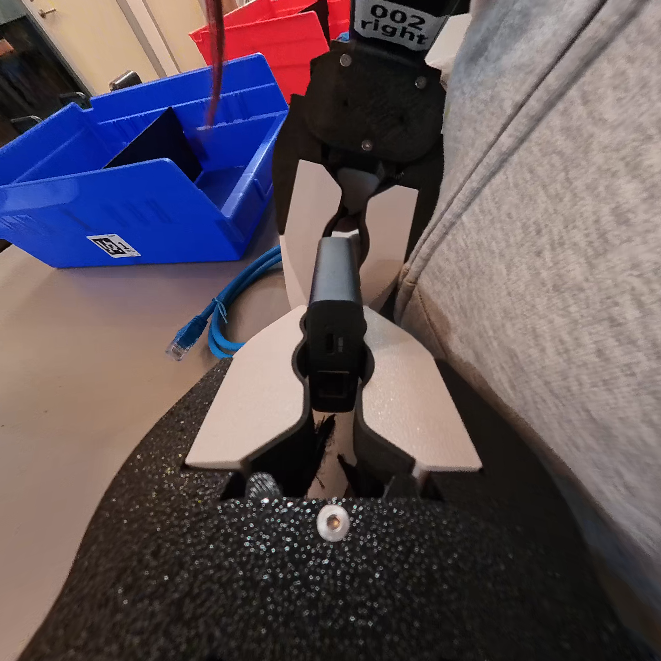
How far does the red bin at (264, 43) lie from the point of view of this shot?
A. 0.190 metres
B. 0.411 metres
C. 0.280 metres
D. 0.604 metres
B
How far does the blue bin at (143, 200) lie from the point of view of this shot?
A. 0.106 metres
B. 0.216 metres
B
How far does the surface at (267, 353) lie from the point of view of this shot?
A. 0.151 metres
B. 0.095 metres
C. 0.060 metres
B
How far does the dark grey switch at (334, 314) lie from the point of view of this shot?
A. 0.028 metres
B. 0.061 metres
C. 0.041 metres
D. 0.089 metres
D
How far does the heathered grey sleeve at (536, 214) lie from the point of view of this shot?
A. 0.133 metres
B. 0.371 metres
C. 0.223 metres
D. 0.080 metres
D
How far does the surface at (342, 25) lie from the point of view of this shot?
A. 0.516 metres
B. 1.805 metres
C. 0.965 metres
A
